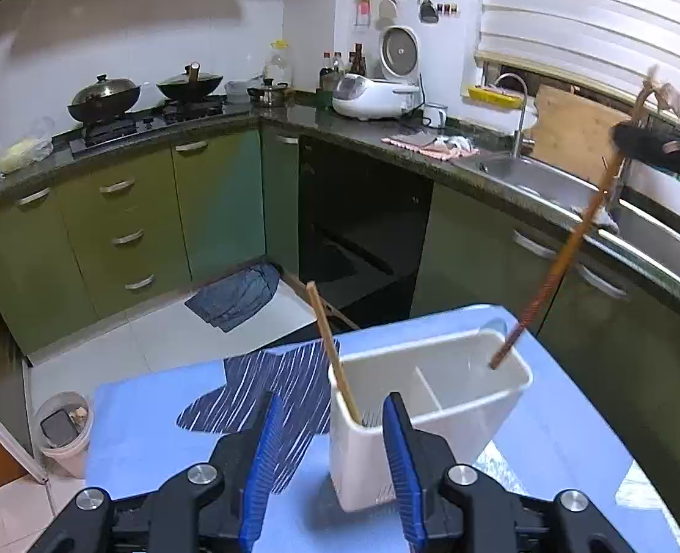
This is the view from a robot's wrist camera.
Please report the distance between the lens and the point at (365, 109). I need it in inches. Estimated at 52.6 inches.
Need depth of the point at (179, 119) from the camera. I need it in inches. Close to 54.7 inches.
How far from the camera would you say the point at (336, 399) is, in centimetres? Depth: 22.9 centimetres.
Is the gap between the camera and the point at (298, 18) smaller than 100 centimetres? No.
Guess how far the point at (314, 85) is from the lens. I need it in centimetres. Maybe 183.9 centimetres.
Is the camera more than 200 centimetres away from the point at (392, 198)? No.
